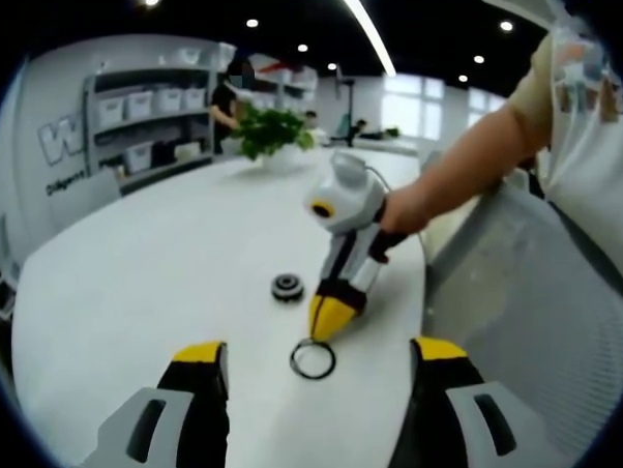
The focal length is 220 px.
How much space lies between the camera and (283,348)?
209mm

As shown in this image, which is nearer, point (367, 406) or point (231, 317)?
point (367, 406)

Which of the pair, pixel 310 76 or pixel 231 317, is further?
pixel 310 76

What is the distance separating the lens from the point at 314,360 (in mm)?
197

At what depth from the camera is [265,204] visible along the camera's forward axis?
578 millimetres

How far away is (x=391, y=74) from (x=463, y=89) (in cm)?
170.4

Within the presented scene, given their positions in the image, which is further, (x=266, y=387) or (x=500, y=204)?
(x=500, y=204)

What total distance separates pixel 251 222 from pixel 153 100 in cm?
211.9

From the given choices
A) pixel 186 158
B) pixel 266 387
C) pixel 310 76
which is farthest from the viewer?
pixel 310 76

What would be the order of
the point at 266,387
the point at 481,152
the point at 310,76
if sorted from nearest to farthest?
1. the point at 266,387
2. the point at 481,152
3. the point at 310,76

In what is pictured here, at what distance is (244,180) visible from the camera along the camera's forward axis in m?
0.822

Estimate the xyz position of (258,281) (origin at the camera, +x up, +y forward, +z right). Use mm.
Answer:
(-68, 306, -77)

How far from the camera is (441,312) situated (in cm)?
27.2

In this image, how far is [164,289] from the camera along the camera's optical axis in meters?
0.276

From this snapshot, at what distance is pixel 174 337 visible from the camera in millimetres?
205

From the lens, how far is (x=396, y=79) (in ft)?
12.594

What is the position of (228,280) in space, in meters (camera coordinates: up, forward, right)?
(-0.068, 0.306, -0.124)

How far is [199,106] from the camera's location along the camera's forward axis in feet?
6.151

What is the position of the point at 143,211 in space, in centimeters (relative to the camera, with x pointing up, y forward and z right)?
(7.8, 57.1, -55.7)

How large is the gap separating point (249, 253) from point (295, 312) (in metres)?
0.157

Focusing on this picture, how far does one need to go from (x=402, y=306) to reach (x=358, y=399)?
139 millimetres

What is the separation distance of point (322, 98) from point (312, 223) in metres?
5.232

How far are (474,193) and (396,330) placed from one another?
202mm
